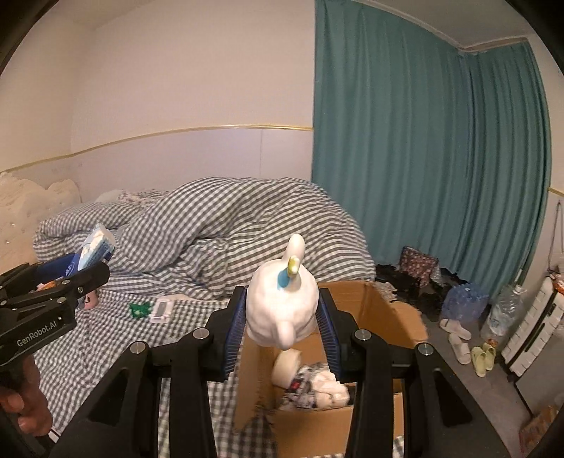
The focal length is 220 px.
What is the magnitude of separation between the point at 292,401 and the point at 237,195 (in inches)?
20.66

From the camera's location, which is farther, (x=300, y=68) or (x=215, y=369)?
(x=300, y=68)

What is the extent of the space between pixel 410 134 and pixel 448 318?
4.707 feet

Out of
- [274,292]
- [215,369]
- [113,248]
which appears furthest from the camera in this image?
[113,248]

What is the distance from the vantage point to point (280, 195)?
2.233 ft

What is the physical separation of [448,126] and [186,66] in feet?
6.970

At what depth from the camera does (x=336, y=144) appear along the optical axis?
136.6cm

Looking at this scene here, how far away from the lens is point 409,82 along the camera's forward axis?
1.169 metres

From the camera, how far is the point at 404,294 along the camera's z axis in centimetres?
151.6

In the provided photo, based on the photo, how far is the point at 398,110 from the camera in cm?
127.5

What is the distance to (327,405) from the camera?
0.273 m

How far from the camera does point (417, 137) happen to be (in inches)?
53.35

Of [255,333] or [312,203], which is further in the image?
[312,203]

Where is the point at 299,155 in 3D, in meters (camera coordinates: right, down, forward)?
(0.109, -0.520, 1.336)

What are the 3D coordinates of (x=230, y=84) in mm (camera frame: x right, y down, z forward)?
(-332, -981, 1126)

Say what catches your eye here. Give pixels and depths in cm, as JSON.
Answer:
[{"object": "tape roll", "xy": [286, 365], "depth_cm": 32.6}, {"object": "white plush toy", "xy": [277, 303], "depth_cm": 9.6}]

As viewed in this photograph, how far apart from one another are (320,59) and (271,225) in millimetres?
1305

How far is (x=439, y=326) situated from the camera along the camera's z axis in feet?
3.793
